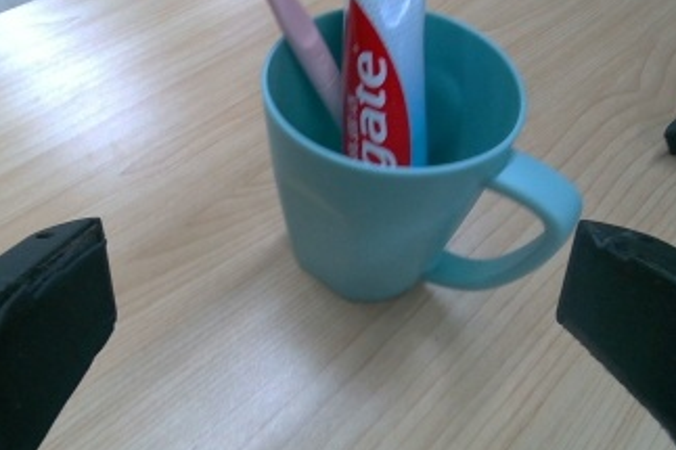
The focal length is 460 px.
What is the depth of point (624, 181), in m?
0.258
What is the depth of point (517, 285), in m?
0.221
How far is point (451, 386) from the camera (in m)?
0.195
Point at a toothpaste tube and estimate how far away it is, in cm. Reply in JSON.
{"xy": [384, 57], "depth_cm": 14.1}
